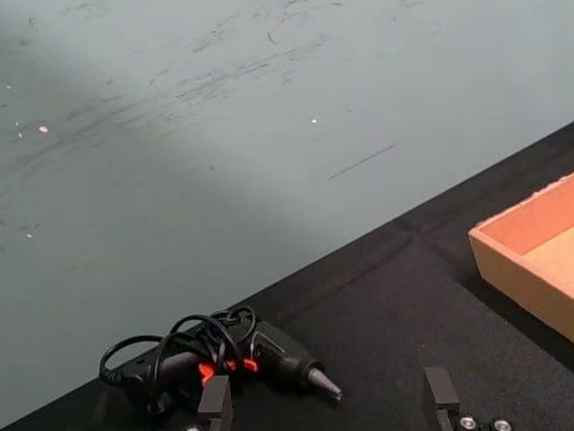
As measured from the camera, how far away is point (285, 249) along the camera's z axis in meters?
0.74

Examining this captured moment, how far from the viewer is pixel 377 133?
28.24 inches

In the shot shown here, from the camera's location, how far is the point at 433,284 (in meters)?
0.36

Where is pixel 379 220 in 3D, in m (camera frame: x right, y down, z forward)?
(0.146, 0.007, 0.769)

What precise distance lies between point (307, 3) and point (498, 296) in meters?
0.47

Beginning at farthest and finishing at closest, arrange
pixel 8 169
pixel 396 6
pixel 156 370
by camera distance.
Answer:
pixel 396 6, pixel 8 169, pixel 156 370

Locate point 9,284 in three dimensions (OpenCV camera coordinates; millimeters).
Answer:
(-359, 88, 652)

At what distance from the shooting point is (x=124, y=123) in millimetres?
621

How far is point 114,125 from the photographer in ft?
2.03

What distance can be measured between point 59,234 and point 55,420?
31.5cm

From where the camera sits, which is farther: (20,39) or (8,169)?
(8,169)

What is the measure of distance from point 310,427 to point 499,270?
15.2 cm

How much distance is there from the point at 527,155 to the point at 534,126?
386mm

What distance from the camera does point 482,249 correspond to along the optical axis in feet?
1.05

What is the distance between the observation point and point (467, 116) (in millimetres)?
748

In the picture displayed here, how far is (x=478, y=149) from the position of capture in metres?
0.77

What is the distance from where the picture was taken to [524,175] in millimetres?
431

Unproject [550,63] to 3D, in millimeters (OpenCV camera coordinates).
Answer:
(422, -243, 755)

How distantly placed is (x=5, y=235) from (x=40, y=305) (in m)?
0.11

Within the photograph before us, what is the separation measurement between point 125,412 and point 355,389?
170mm

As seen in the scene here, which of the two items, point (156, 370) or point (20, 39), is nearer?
point (156, 370)

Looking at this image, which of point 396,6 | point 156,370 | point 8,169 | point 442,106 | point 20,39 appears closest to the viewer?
point 156,370

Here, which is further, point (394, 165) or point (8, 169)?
point (394, 165)
